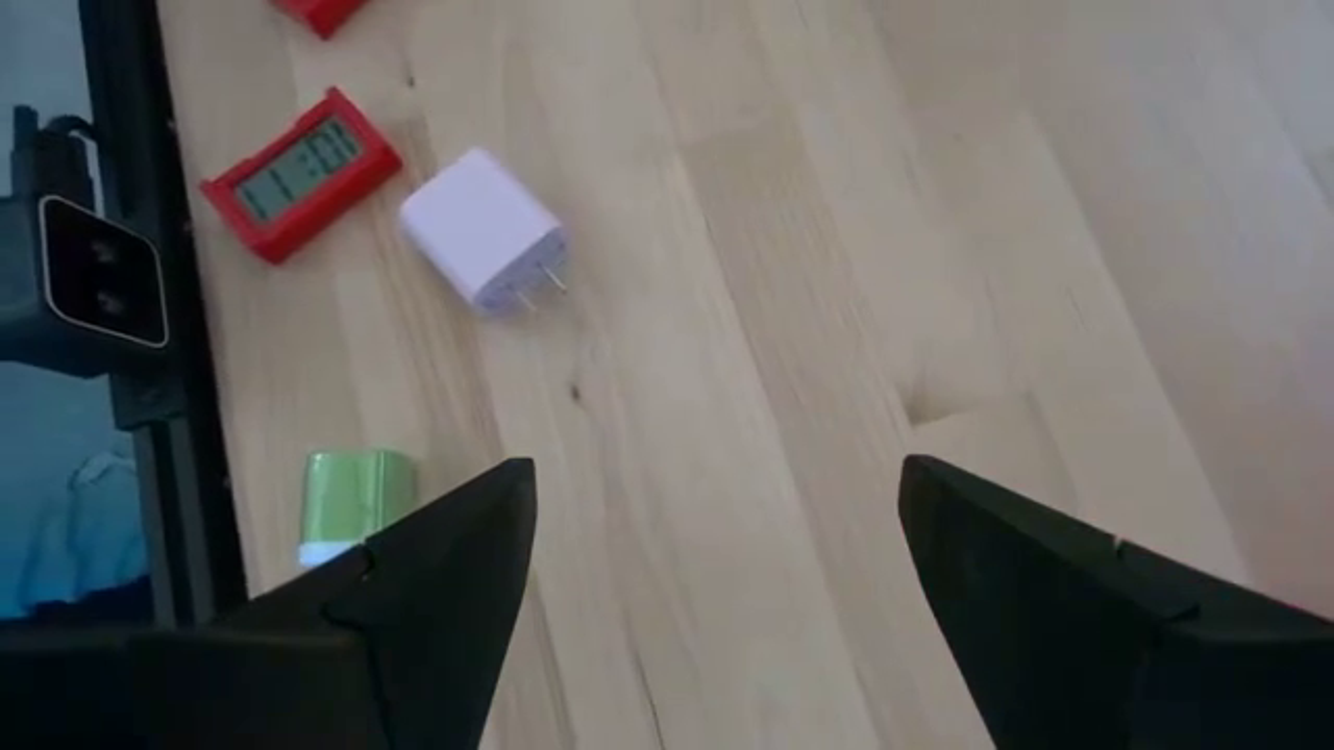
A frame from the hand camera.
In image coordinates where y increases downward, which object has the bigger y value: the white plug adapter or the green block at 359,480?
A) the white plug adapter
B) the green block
B) the green block
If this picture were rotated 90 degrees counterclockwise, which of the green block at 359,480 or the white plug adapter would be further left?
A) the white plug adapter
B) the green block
A) the white plug adapter
